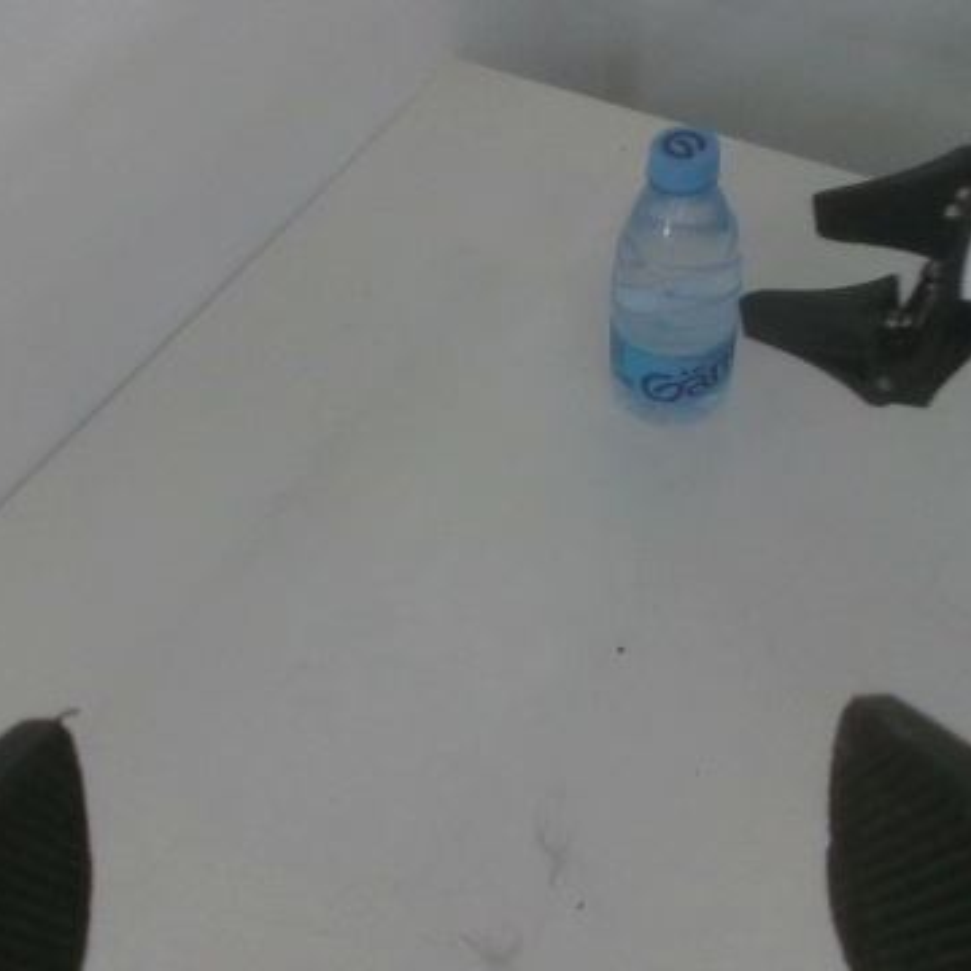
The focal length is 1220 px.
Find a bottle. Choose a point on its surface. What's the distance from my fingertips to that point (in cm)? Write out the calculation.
Where the fingertips would meet: at (467, 785), depth ≈ 11.9 cm
Bottle: at (678, 271), depth ≈ 58.0 cm
Forward = object depth - fingertip depth = 58.0 - 11.9 = 46.1 cm
Right of the fingertips ≈ 11.5 cm
Down from the fingertips ≈ -13.4 cm
Total distance = √(forward² + right² + down²) = √(46.1² + 11.5² + (-13.4)²) = 49.4 cm
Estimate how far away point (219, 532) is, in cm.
66.6
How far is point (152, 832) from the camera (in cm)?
56.8
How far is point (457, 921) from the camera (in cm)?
52.3
